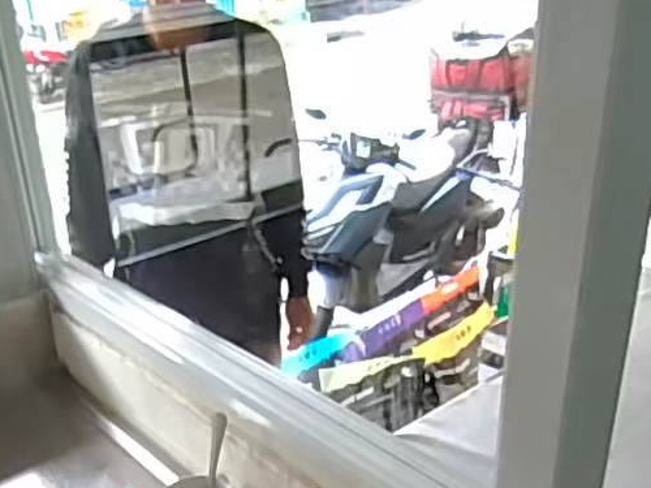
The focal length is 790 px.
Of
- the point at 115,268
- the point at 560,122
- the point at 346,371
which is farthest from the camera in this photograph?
the point at 346,371

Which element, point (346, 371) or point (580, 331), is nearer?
point (580, 331)

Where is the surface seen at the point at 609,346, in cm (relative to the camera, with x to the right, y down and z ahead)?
(19.1, 7.2, 55.8)

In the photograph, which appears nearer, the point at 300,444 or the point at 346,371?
the point at 300,444

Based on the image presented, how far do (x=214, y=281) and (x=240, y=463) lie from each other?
21.22 inches

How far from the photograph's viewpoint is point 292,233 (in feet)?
5.223

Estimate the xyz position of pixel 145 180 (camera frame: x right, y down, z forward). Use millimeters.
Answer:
(-334, -115, 1451)

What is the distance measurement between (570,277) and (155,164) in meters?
1.054

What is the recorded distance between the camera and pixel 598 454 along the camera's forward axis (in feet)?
1.971

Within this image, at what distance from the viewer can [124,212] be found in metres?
1.498

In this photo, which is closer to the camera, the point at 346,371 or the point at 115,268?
the point at 115,268

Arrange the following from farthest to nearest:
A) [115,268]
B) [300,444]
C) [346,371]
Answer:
[346,371] → [115,268] → [300,444]

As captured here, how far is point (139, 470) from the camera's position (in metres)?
0.973

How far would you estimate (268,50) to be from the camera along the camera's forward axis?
1542mm

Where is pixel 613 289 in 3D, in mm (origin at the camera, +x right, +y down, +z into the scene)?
(180, 31, 525)

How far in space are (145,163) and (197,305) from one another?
0.277 metres

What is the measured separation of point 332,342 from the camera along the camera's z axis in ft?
6.804

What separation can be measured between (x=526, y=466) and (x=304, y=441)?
26.8cm

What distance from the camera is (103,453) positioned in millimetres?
1011

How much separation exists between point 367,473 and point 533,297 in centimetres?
27.1

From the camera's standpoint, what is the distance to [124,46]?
143.6 centimetres

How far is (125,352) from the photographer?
99.4cm

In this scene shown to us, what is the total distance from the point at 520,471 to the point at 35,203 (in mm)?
861
